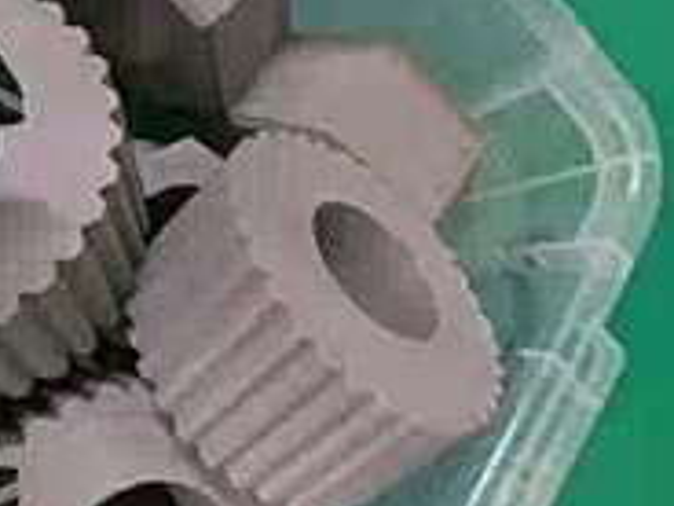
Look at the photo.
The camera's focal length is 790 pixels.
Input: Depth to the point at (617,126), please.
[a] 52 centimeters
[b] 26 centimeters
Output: [b]
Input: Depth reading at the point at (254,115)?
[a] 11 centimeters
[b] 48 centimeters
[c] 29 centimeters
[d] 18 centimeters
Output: [c]
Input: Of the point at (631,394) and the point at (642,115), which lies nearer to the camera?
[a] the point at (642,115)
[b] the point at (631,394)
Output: [a]
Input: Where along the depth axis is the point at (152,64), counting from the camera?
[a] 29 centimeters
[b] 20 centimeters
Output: [a]
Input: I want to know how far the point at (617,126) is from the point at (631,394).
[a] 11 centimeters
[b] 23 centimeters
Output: [b]
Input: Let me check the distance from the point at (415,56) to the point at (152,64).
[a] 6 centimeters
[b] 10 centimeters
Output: [b]
